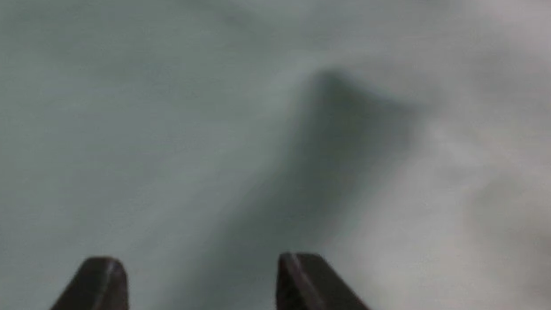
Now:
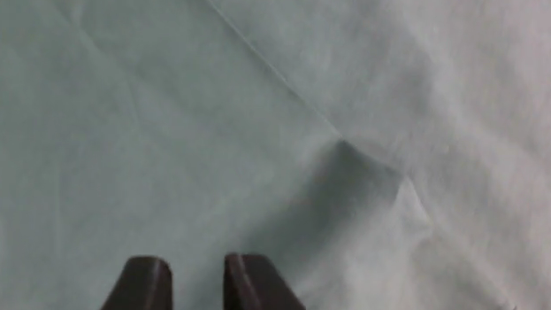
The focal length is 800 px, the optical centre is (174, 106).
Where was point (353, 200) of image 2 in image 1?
[358, 155]
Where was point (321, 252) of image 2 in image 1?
[324, 242]
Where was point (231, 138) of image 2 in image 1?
[162, 106]
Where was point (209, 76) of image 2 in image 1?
[113, 22]
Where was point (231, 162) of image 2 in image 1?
[169, 141]
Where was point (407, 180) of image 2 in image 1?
[434, 106]
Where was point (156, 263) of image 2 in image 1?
on the gripper
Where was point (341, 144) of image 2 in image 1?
[328, 76]
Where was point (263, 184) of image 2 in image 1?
[221, 162]
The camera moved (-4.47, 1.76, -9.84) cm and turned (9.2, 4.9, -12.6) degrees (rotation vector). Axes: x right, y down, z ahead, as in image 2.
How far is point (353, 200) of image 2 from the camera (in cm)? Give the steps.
In image 1: (358, 155)
Lens distortion: small
With the camera's turn undone = (358, 155) rotated by (-9.2, -4.9, 12.6) degrees = (262, 316)
Disparity in y = 316 - 200 = 116 px
Pixels from centre = 316 - 106 = 210 px
Depth = (focal length * move down - pixels from centre * move ahead) / disparity = (800 * 1.76 - 210 * (-9.84)) / 116 = (1408 - (-2066.4)) / 116 = 3474.4 / 116 = 30.0 cm
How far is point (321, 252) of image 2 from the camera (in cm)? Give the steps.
In image 1: (324, 242)
Lens distortion: small
With the camera's turn undone = (324, 242) rotated by (-9.2, -4.9, 12.6) degrees = (211, 399)
Disparity in y = 399 - 252 = 147 px
Pixels from centre = 399 - 106 = 293 px
Depth = (focal length * move down - pixels from centre * move ahead) / disparity = (800 * 1.76 - 293 * (-9.84)) / 147 = (1408 - (-2883.12)) / 147 = 4291.12 / 147 = 29.2 cm
